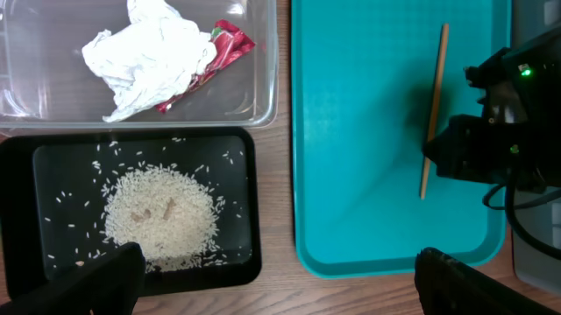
Q: Which one is less far from the gripper tips: the teal tray at 367,175 or the chopstick at 436,94?
A. the chopstick
B. the teal tray
A: B
Q: What is the lateral distance, with direction, from the gripper tips to the crumpled napkin at 148,52?
A. right: 14.2cm
B. left: 14.2cm
A: B
Q: Ignoring left-right and up-down, how far ahead of the fingers along the tool axis is the crumpled napkin at 148,52?
A. 13.2cm
B. 6.9cm
C. 47.9cm
D. 25.1cm
A: D
Q: Does the robot need to move its hand up or down, as its camera sees things, to point at the crumpled napkin at 148,52?
A. down
B. up
A: B
